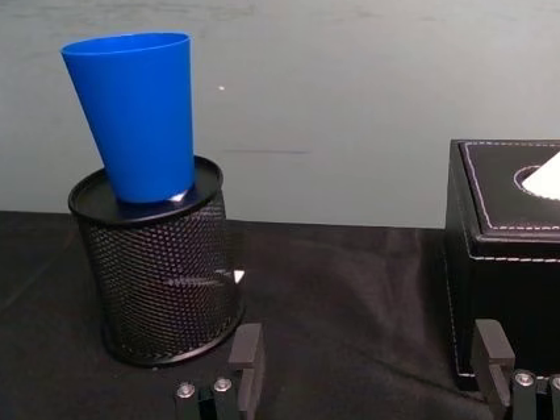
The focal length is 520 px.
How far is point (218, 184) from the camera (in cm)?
29.3
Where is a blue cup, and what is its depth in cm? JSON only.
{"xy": [130, 79], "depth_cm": 24.3}
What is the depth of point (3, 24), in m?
0.704
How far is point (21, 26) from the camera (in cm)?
70.1
